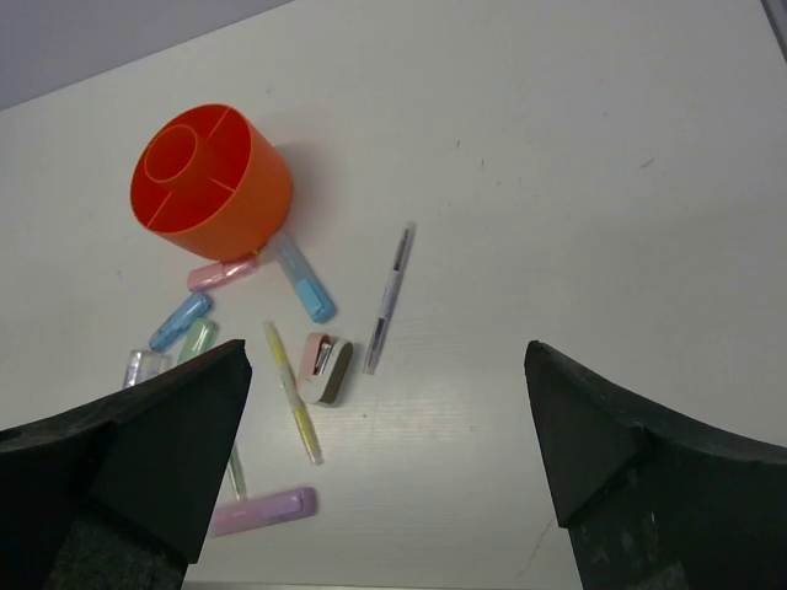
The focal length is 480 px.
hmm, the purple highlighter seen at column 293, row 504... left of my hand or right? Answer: Left
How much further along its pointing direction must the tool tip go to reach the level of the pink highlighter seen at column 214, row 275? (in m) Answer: 0.269 m
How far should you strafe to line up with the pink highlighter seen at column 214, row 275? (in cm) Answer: 20.3 cm left
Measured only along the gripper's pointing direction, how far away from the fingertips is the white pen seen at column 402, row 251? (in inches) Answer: 9.9 in
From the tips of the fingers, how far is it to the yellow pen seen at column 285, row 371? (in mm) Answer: 344 mm
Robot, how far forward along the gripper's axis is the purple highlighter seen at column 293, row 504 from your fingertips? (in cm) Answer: 4.5 cm
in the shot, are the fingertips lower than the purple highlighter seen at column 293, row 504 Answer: No
